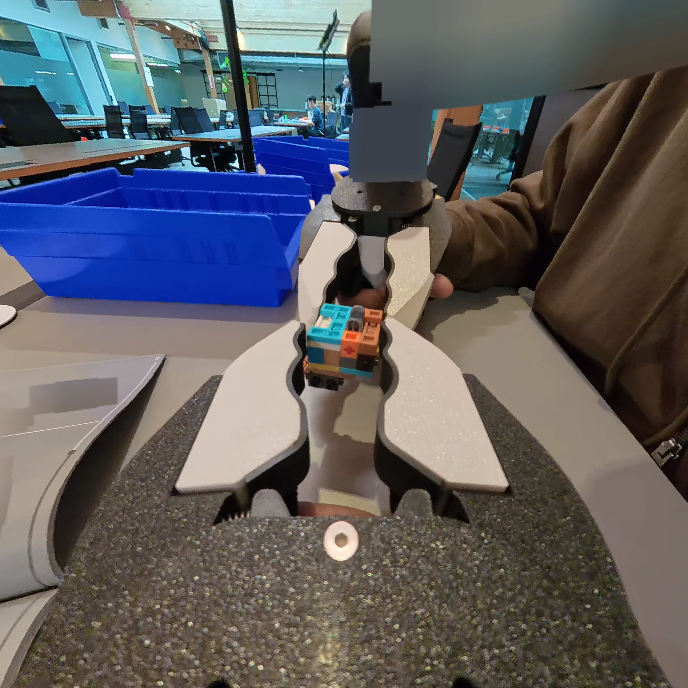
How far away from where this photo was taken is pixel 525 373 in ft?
0.845

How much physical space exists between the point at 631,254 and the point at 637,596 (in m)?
0.219

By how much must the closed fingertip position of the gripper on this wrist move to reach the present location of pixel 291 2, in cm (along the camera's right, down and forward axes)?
(-85.6, -559.4, 459.4)

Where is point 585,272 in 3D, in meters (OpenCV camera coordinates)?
(0.216, -0.064, 0.259)

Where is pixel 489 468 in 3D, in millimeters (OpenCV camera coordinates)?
(33, 28, 65)

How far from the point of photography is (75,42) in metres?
4.845

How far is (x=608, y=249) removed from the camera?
23.8 cm

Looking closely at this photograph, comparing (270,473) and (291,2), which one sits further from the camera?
(291,2)

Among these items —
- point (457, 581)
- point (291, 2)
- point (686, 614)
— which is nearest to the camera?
point (457, 581)

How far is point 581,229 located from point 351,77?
0.238m

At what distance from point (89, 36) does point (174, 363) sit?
26.773ft

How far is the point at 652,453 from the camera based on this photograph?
0.200 metres

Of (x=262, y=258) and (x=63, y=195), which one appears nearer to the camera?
(x=262, y=258)

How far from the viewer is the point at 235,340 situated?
281 mm

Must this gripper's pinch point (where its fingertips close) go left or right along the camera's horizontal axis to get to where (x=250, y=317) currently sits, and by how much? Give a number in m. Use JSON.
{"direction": "left", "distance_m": 0.101}

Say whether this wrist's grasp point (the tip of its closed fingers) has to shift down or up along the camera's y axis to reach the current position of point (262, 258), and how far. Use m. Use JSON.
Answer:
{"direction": "up", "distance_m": 0.075}

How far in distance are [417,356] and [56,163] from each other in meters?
2.283

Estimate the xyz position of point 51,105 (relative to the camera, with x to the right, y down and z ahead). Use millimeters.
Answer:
(-4781, -3896, 4723)

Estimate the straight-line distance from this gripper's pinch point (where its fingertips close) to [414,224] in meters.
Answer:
0.096

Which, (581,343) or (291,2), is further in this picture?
(291,2)

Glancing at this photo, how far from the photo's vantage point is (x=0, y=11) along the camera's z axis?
4.224 m

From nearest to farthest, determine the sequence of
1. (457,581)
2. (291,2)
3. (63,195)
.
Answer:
(457,581)
(63,195)
(291,2)

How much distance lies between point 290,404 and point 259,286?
0.825 ft

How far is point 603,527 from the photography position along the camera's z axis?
162 millimetres

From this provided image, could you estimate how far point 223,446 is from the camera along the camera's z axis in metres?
0.071

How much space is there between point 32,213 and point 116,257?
68 millimetres

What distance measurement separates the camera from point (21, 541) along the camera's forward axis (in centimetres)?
12.0
